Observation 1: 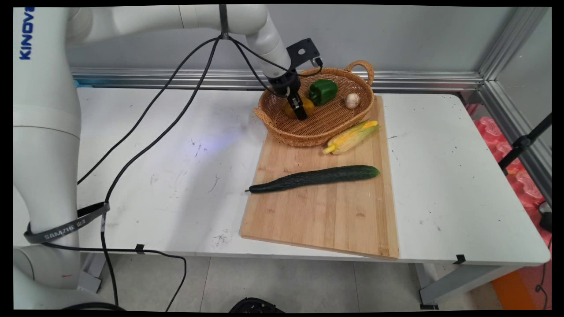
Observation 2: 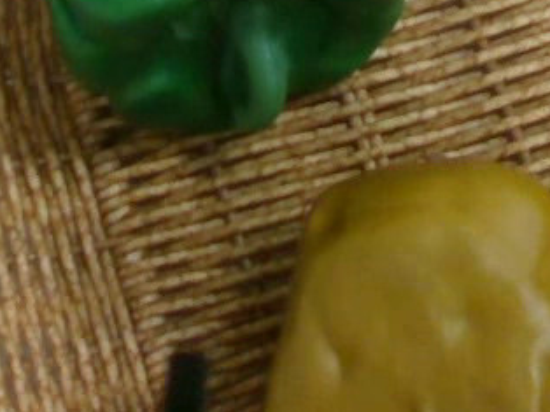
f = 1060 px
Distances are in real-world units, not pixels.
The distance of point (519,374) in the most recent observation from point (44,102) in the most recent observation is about 0.123m.
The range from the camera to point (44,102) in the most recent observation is 0.238m.
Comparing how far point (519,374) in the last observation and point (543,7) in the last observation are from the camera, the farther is point (543,7) in the last observation.
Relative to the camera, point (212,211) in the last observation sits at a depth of 0.234m.
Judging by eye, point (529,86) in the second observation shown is 0.228m from the camera.
